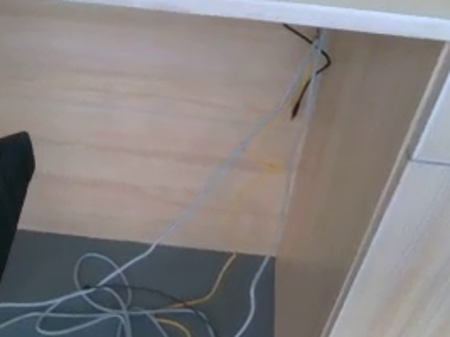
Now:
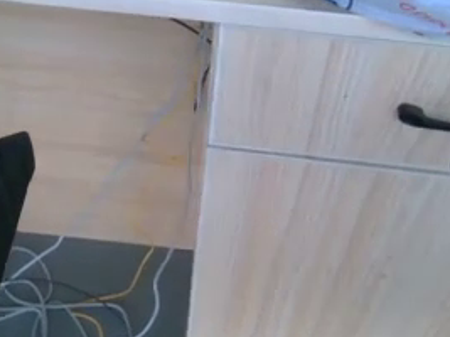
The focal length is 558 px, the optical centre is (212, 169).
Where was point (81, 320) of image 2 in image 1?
[166, 327]
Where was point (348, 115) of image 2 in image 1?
out of view
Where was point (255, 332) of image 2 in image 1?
out of view
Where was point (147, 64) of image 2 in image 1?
[250, 73]
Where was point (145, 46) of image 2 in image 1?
[252, 55]
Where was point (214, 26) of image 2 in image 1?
out of view
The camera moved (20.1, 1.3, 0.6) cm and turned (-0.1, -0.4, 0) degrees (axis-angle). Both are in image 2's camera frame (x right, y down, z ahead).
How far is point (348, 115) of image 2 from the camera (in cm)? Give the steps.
Match in image 1: out of view, so can't triangulate
Estimated depth ≈ 49.8 cm
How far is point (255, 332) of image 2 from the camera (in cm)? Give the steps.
Match in image 1: out of view, so can't triangulate
Estimated depth ≈ 76.9 cm
